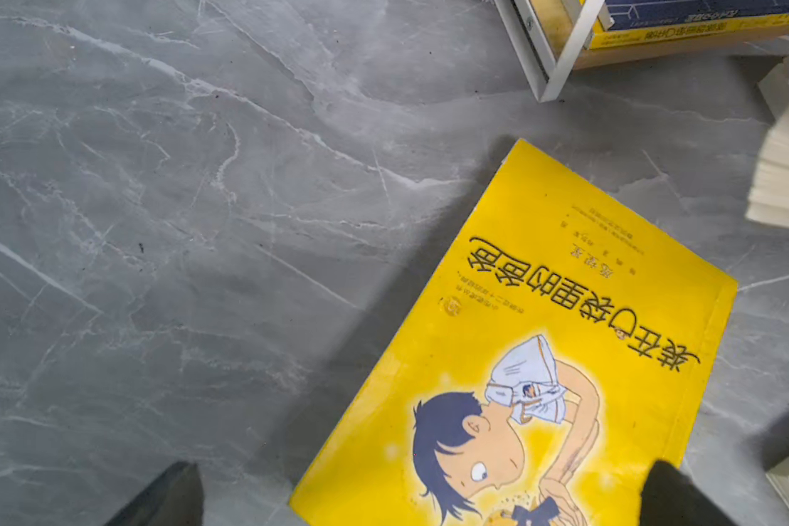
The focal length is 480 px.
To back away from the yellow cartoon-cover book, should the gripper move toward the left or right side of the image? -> left
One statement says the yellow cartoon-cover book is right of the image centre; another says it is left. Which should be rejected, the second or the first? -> the second
